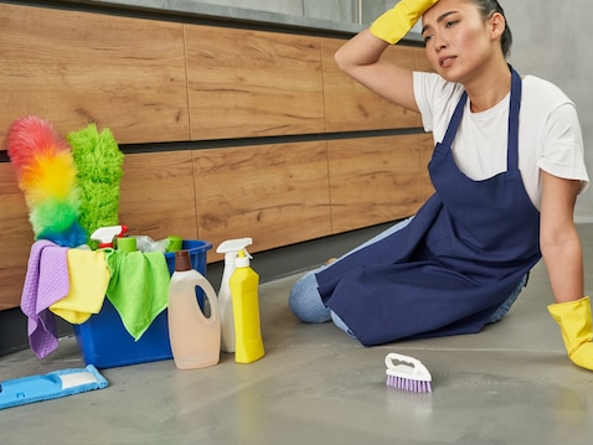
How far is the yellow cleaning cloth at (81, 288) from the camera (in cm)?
166.7
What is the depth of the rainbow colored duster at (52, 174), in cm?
177.2
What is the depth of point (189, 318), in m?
1.699
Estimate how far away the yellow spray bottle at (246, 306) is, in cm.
173.2
